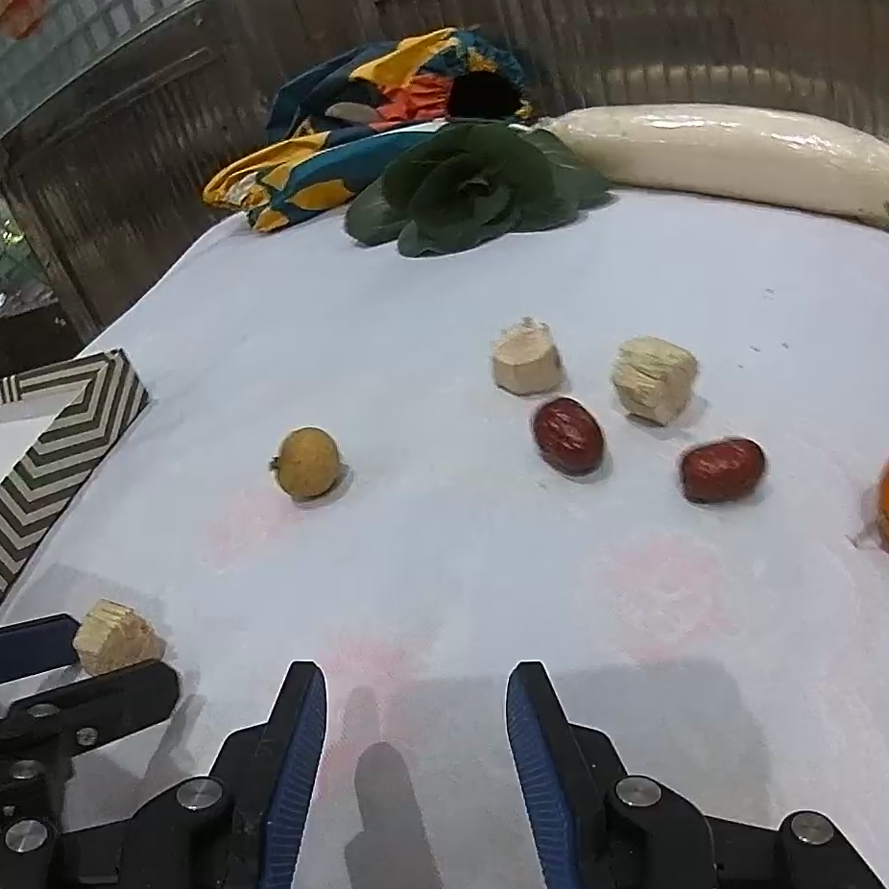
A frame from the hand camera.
Checking the brown round fruit at pixel [569, 436] against the colourful cloth, the one with less depth is the brown round fruit.
The real width of the brown round fruit at pixel [569, 436] is roughly 2.1 cm.
